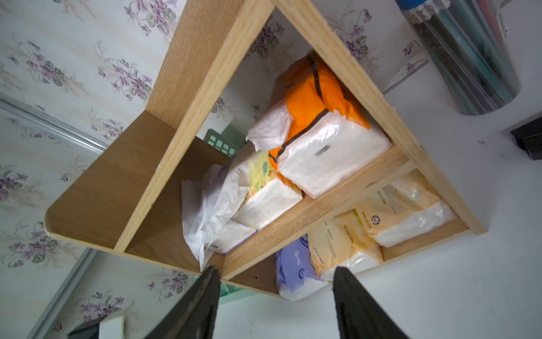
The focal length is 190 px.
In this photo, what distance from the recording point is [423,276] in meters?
0.24

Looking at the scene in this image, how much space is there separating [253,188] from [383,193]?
173mm

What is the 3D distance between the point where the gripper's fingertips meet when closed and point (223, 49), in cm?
11.2

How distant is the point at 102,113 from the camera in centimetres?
61.9

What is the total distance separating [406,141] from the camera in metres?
0.13

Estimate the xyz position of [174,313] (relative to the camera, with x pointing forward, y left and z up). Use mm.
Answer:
(66, 34, -47)

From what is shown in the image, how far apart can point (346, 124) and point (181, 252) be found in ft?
0.93

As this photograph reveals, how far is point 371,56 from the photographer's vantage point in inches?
17.30

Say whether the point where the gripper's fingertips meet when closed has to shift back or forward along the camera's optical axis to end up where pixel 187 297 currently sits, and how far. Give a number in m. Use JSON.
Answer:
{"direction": "back", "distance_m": 0.022}

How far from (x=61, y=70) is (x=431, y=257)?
0.92 meters

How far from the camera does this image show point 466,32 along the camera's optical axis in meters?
0.21

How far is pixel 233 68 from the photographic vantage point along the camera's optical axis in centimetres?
10.5

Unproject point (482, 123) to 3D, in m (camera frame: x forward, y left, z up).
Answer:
(0.267, -0.297, 0.060)

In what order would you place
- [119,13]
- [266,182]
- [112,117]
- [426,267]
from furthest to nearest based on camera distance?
1. [112,117]
2. [119,13]
3. [426,267]
4. [266,182]

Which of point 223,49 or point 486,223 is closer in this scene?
point 223,49

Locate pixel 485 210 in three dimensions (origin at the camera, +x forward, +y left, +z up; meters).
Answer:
(0.227, -0.256, -0.046)

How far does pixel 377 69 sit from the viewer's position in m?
0.45

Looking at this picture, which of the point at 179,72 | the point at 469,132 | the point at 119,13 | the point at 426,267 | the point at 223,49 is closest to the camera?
the point at 223,49

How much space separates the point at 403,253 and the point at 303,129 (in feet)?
0.75

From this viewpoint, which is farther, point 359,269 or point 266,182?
point 359,269

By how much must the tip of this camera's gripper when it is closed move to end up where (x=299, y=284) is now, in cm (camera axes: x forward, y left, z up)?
(21.4, -4.6, -12.5)

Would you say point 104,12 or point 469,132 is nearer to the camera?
point 469,132

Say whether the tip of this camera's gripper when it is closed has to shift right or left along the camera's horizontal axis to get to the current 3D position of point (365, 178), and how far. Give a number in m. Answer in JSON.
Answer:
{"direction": "right", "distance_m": 0.087}

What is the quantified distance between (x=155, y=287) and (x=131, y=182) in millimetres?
535

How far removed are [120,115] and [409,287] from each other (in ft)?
2.72

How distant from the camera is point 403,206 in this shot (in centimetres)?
23.5

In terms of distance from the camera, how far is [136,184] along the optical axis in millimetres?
295
